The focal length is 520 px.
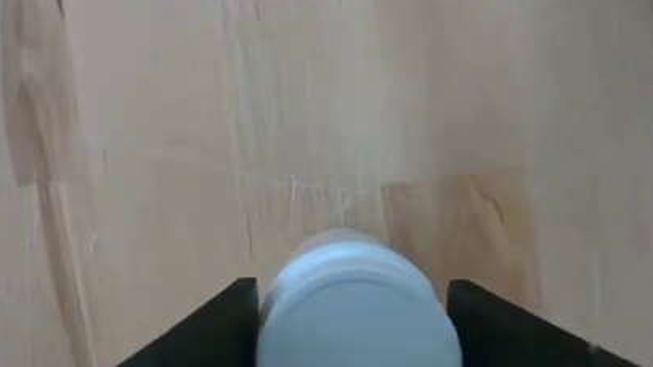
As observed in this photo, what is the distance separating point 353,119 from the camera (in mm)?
164

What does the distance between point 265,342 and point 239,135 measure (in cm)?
8.8

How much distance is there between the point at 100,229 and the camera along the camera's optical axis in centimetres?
15.9

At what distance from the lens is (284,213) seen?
0.162 metres

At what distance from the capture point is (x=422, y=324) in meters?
0.087

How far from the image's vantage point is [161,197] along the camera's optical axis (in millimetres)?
160

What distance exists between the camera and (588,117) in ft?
0.549

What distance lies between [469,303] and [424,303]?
0.011 meters

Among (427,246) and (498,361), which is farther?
(427,246)

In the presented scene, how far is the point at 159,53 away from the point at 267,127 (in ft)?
0.133

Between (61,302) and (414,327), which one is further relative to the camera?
(61,302)

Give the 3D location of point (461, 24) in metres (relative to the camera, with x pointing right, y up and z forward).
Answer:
(0.042, 0.050, 0.167)

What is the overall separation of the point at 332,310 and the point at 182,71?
0.345ft

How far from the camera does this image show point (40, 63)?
0.160m

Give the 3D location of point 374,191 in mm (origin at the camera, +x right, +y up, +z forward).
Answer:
(15, -3, 163)

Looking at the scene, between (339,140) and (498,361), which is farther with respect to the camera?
(339,140)

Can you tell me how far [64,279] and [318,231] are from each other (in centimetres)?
8.1

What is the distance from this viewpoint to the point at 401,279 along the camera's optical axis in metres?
0.087

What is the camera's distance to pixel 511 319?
0.085 m

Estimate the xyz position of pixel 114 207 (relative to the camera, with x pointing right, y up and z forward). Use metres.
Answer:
(-0.066, -0.008, 0.159)

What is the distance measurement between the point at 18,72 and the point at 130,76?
0.116 feet
